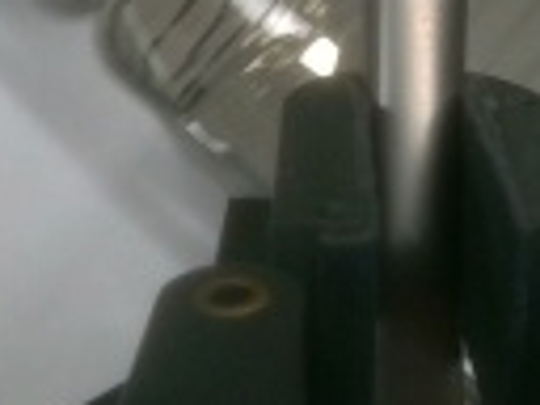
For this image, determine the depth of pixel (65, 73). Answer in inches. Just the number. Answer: 9.1
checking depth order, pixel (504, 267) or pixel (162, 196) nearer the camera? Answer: pixel (504, 267)
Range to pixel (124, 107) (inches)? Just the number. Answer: 9.0
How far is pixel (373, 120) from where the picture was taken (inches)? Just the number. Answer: 3.5
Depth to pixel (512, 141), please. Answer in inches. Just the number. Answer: 3.2
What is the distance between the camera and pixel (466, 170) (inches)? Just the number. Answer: 3.4
